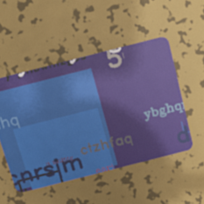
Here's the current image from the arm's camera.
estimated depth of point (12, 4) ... 21.2 cm
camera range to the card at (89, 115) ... 21.7 cm
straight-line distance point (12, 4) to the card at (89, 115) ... 5.9 cm
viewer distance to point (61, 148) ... 22.1 cm
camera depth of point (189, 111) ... 21.6 cm
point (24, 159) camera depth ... 22.2 cm
